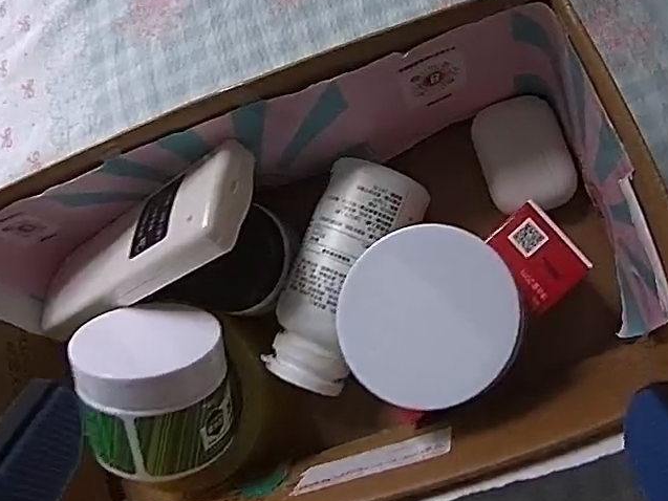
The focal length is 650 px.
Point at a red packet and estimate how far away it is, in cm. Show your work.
Location: (540, 266)
Edge pixels: (502, 223), (568, 294)
Size in the image = √((568 - 502)² + (294 - 223)²) = 97 px
Real size ≈ 4.2 cm
Depth = focal length · real size / size in the image = 650 · 4.2 / 97 = 28.1 cm
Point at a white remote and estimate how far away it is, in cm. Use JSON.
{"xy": [153, 249], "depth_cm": 27.3}
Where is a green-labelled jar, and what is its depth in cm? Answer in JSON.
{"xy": [153, 395], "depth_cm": 24.1}
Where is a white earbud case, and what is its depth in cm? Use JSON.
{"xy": [522, 152], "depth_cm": 30.4}
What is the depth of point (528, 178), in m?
0.30
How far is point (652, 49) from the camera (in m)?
0.32
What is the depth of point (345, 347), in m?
0.24
